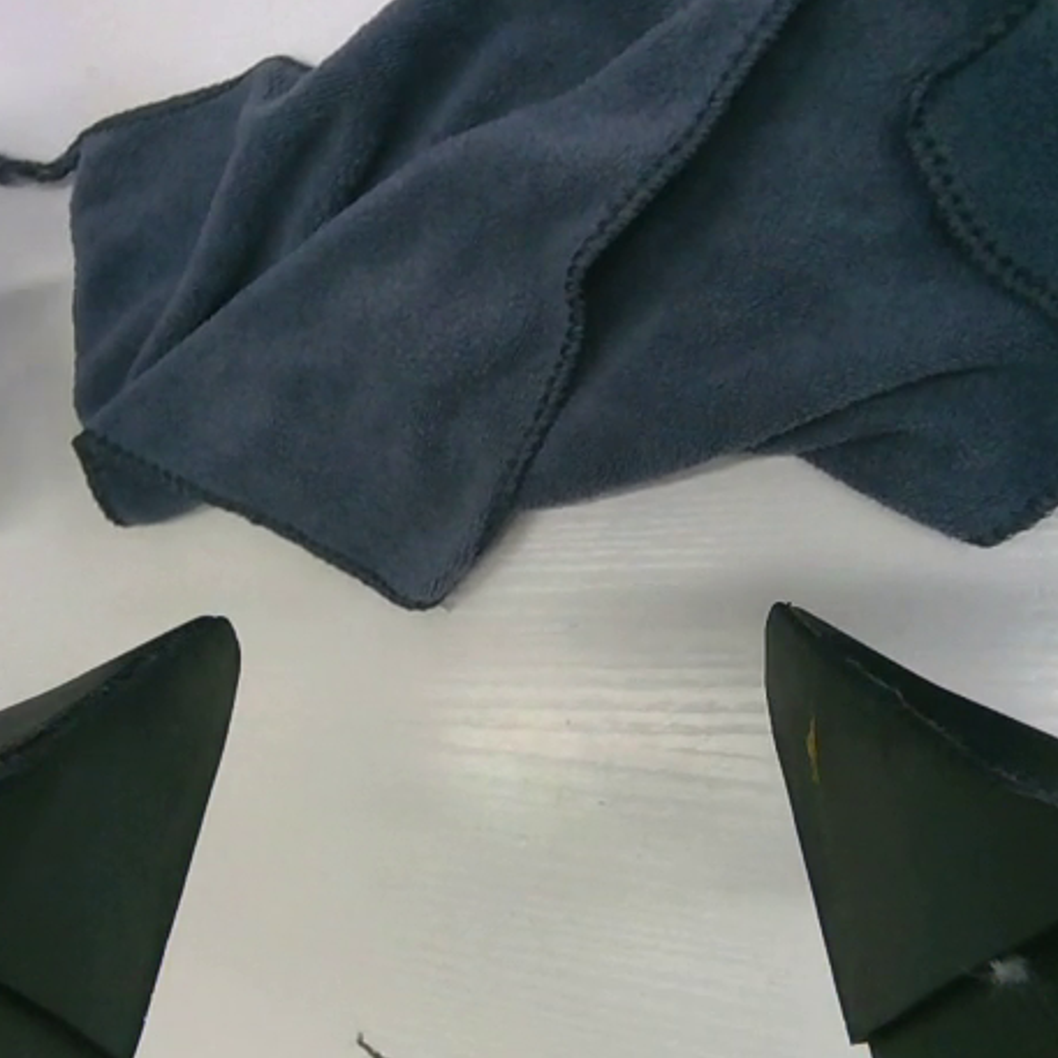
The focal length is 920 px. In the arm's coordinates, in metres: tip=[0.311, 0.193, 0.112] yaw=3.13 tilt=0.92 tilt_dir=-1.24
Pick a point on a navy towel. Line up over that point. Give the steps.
Navy towel: at (605, 223)
Where the gripper would land: (649, 587)
Gap right in the image ≈ -0.001 m
Gap up in the image ≈ 0.082 m
Image right, in the arm's axes = (cos(yaw), sin(yaw)) = (cos(3.13), sin(3.13)) = (-1.000, 0.012)
Image up, in the arm's axes = (-sin(yaw), cos(yaw)) = (-0.012, -1.000)
Move = gap right · image right + gap up · image up = -0.001 · (-1.000, 0.012) + 0.082 · (-0.012, -1.000) = (0.000, -0.082) m
Goal = tip + move = (0.311, 0.193) + (0.000, -0.082) = (0.311, 0.111) m
Length of the move = √(0.000² + (-0.082)²) = 0.082 m
Lined up before the move (within 0.02 m)? 0.082 ≥ 0.02, so no
